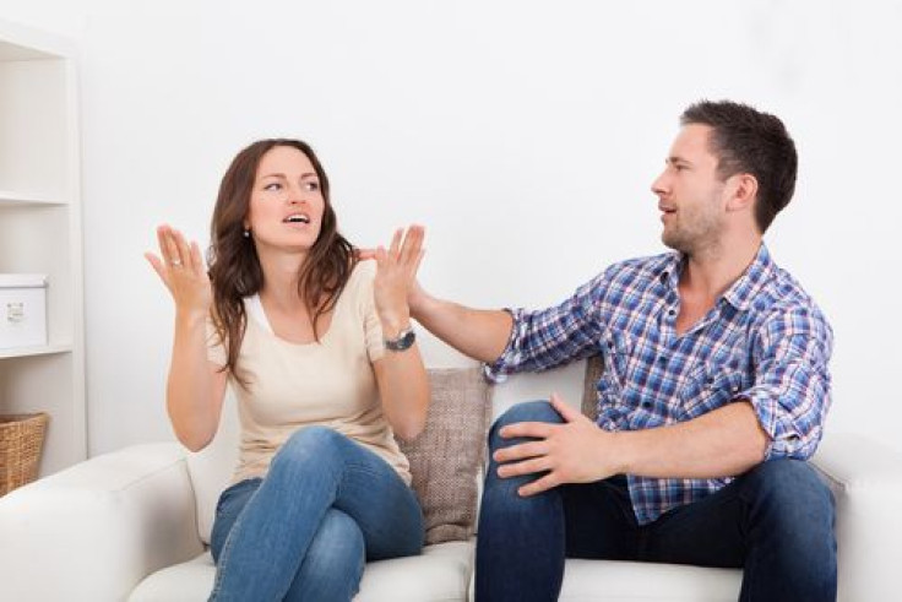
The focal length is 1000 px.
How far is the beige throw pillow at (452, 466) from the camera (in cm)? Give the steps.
Edge pixels: (456, 367), (429, 545)
True size ~ 37.1 cm
Size in pixels = sqrt((456 - 429)**2 + (545 - 367)**2) = 180 px
Distance = focal length * true size / size in pixels = 1000 * 37.1 / 180 = 206.1 cm
